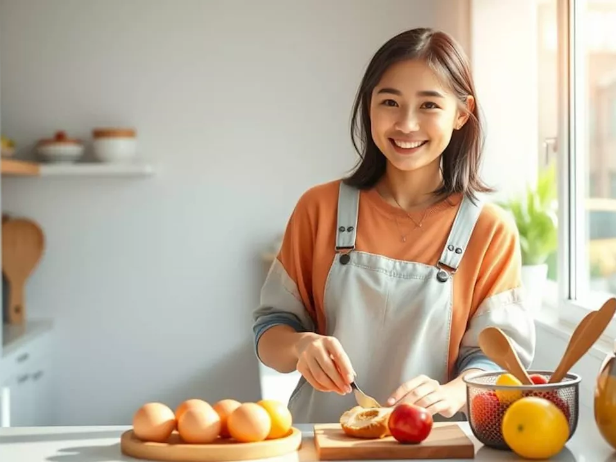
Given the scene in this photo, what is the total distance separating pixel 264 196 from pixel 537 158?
104 centimetres

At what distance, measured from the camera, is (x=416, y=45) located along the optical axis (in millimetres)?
1632

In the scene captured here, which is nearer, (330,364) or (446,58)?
(330,364)

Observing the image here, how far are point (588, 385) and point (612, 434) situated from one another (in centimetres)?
112

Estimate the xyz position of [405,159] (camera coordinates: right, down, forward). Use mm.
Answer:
(157, -115, 1596)

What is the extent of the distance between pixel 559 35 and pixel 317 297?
173 centimetres

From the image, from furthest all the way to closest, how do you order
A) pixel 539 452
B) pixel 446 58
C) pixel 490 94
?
pixel 490 94
pixel 446 58
pixel 539 452

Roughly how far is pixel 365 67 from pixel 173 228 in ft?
3.15

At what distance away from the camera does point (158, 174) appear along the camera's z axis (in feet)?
12.5

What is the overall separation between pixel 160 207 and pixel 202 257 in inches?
9.8

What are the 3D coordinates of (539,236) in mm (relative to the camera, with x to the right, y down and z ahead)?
(768, 18, 3279)

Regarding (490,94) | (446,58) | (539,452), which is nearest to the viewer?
(539,452)

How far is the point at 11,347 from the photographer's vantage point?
3288 millimetres

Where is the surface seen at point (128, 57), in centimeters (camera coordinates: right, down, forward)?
(-68, -66, 378)

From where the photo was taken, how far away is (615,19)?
2.77 meters

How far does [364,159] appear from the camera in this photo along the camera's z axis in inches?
68.7

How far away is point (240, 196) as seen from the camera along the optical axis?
3.82 metres

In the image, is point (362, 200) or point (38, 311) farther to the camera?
point (38, 311)

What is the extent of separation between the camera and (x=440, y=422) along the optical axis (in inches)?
59.1

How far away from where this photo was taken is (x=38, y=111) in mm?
3791

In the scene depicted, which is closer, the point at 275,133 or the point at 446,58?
the point at 446,58

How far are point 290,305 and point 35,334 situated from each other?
2129 mm

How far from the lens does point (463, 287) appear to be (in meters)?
1.62
